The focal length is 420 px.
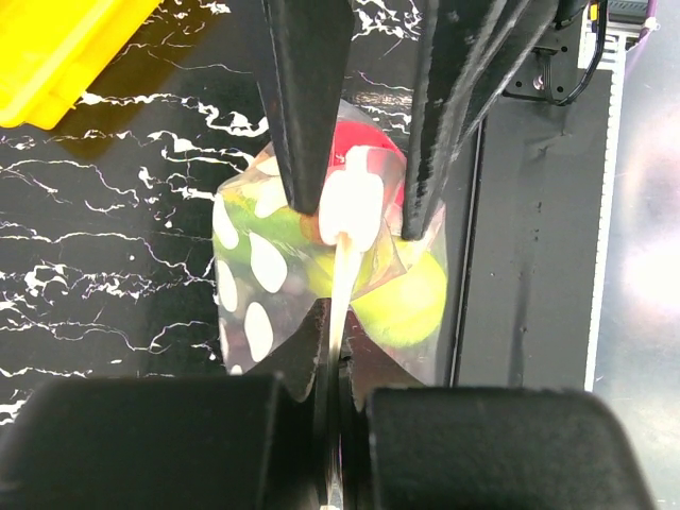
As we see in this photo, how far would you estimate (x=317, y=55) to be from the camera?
105 millimetres

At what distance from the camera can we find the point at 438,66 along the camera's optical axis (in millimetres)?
83

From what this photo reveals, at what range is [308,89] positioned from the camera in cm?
10.4

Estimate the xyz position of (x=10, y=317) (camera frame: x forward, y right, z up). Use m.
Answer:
(0.405, -0.328, -0.058)

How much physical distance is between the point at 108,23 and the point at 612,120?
48.5 centimetres

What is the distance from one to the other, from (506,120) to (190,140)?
312mm

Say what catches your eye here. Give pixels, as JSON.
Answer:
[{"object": "pale zipper strip", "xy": [342, 282]}]

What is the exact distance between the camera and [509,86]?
1.307 feet

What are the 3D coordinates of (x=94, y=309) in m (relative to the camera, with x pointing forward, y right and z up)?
(0.404, -0.244, -0.050)

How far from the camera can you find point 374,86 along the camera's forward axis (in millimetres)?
409

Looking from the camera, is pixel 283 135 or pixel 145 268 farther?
pixel 145 268

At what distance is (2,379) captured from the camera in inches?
15.85

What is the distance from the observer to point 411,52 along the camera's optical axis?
1.345ft

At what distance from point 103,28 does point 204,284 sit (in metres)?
0.250

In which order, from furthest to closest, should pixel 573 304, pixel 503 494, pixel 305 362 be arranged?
pixel 573 304, pixel 305 362, pixel 503 494

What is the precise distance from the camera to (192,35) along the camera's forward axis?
0.414 meters

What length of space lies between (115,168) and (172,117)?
0.251ft

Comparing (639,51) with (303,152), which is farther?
(639,51)
